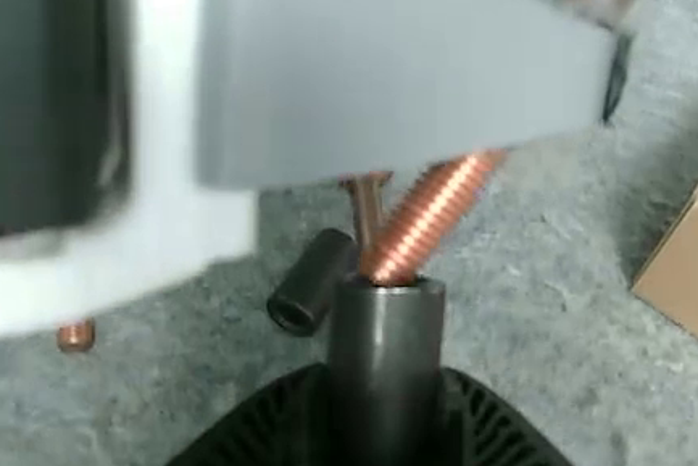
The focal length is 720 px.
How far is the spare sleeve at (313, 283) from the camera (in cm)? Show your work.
True size ≈ 3.9 cm
Endpoints: (283, 329), (346, 234)
Size in pixels = √((346 − 283)² + (329 − 234)²) = 114 px
Distance from the camera = focal length × true size ÷ size in pixels = 720 × 3.9 ÷ 114 = 24.6 cm
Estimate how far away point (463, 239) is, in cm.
27.1
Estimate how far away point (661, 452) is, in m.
0.231
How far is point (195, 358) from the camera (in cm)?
22.1
